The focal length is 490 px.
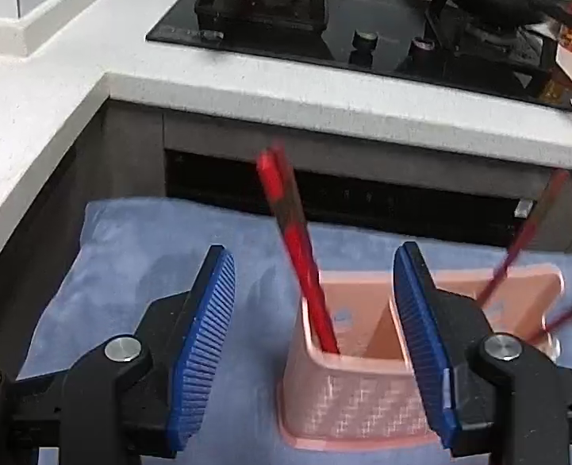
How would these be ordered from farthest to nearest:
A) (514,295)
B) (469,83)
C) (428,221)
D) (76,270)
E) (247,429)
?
(428,221), (469,83), (76,270), (247,429), (514,295)

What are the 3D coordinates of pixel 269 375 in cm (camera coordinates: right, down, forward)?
(-1.5, 12.2, 40.3)

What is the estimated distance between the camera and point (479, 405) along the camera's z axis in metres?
0.074

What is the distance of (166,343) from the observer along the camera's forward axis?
0.295 feet

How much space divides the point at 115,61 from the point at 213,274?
60.3 centimetres

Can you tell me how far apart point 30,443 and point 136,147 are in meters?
0.670

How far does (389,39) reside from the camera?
78.8 cm

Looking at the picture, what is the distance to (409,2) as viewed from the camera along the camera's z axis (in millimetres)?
968

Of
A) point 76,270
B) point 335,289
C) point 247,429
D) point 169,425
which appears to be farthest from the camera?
point 76,270

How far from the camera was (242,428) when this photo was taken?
36.6cm

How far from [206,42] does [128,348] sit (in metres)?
0.678

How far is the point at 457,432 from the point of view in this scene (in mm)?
71

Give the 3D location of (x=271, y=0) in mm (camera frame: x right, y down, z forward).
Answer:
(-28, -406, 792)

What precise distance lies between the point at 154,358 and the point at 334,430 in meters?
0.288

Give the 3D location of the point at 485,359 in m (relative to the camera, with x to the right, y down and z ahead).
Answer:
(0.034, 0.023, 0.078)

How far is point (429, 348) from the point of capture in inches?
3.50

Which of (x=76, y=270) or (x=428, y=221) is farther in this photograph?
(x=428, y=221)

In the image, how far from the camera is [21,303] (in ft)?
1.657

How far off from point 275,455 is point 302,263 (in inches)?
7.19

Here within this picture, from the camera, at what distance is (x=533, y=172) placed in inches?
26.74

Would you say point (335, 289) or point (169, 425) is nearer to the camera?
point (169, 425)

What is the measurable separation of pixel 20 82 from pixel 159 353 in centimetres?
60.3

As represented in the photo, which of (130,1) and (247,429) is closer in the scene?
(247,429)
